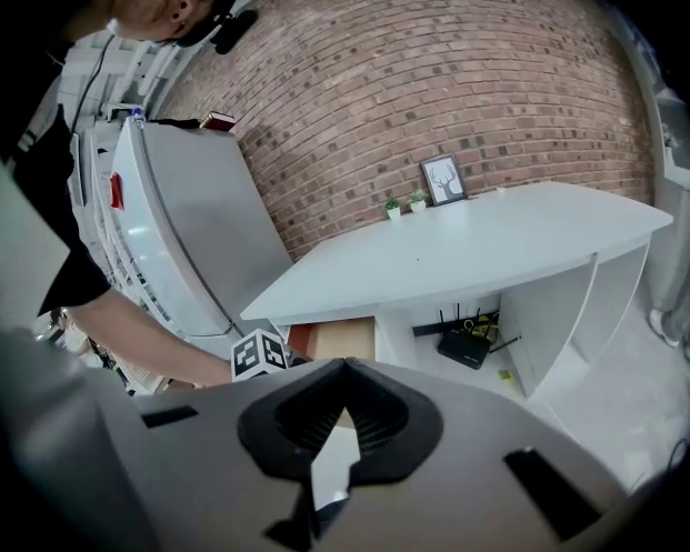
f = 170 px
Camera distance of point (431, 341) in inches?
Answer:
36.4 inches
I'd like to know the distance between point (418, 364) and point (422, 337). (Unit: inches)
Answer:
7.8 inches
What is the distance between the camera and point (339, 126) in inches?
Answer:
23.7 inches
is point (460, 264) closer than 4 inches to the camera
Return a boolean.
Answer:
false
